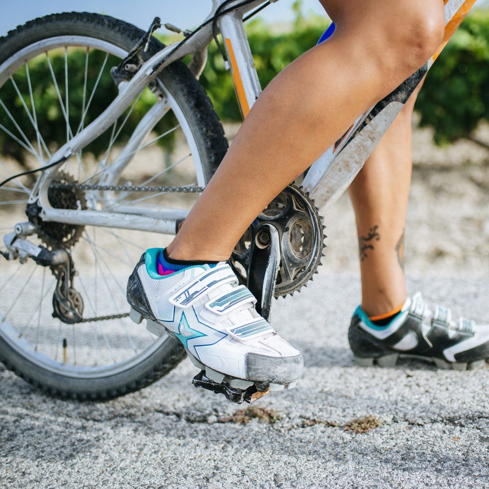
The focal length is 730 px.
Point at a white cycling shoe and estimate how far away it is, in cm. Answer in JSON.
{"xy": [213, 324], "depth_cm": 88.9}
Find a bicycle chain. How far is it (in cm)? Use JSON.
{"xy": [124, 188], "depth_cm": 109.7}
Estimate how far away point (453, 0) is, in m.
0.884
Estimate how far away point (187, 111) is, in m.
1.031
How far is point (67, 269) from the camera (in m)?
1.162
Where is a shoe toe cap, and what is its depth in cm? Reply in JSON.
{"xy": [273, 368], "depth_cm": 87.2}
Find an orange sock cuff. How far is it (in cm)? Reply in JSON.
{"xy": [386, 314], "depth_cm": 121.2}
